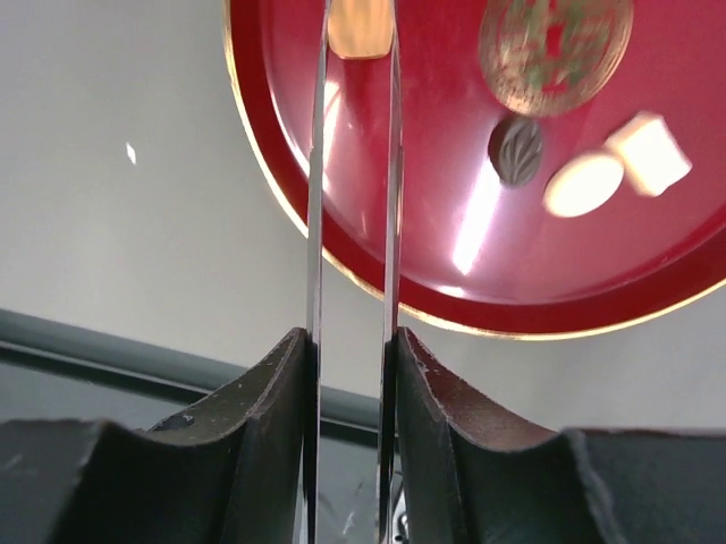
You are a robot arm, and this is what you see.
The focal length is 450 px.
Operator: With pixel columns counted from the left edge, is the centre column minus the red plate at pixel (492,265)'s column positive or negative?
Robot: negative
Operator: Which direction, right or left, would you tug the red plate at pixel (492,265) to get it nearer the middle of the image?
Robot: left
